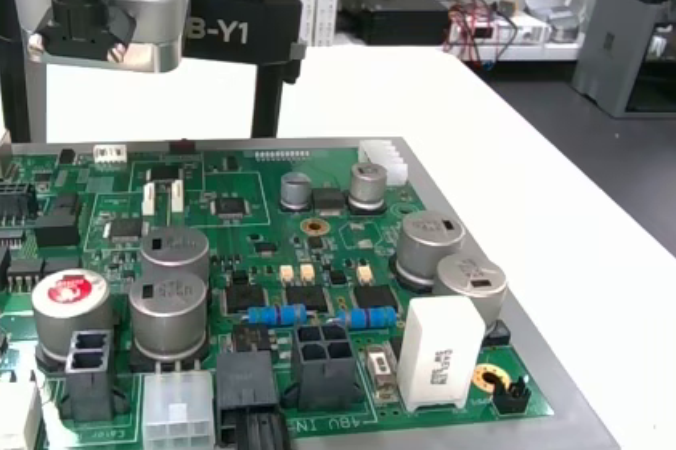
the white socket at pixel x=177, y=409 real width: 1.4 cm
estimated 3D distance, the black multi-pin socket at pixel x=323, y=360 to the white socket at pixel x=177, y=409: 3.2 cm
